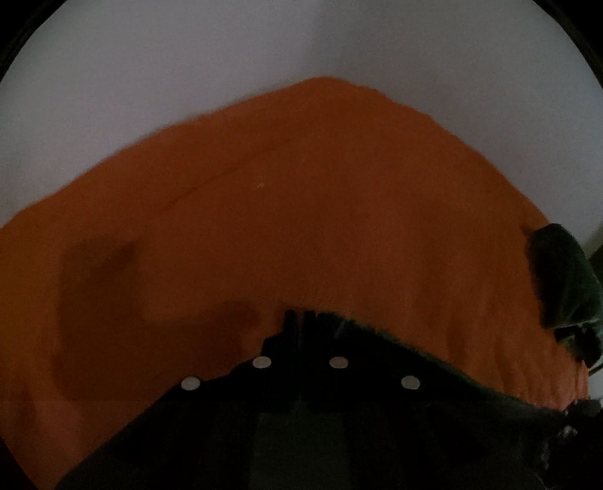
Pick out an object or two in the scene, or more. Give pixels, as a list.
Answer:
- orange cloth [302,189]

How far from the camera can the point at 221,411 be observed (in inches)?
2.08

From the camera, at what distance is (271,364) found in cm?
7.4
